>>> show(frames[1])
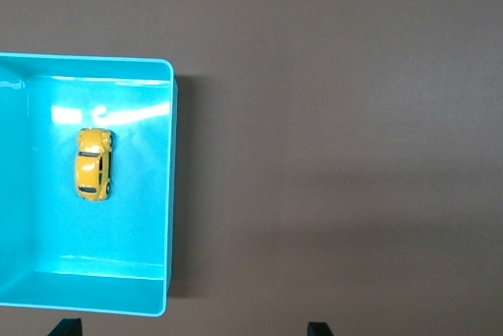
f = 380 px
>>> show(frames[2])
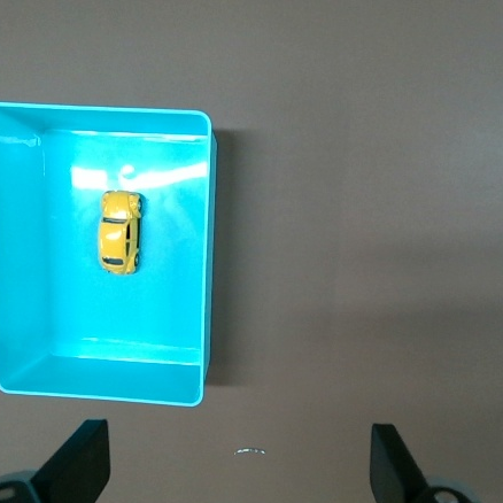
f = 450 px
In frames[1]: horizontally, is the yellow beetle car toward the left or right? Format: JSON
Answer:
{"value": "left"}
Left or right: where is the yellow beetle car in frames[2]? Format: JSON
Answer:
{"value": "left"}
